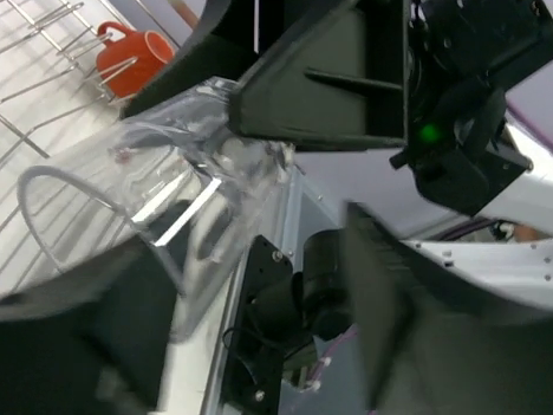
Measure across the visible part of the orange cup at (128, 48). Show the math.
Real size: about 6.3 cm
Endpoints: (100, 77), (146, 31)
Size in the image = sqrt((146 - 100)^2 + (77 - 31)^2) = 65 px
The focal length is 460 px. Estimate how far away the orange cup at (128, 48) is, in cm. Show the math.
Depth = focal length * real size / size in the image = 460 * 6.3 / 65 = 44.6 cm
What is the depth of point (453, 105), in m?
0.276
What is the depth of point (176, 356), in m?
0.402
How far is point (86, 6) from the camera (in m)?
0.517
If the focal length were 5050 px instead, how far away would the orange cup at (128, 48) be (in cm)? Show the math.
Depth = focal length * real size / size in the image = 5050 * 6.3 / 65 = 489.5 cm
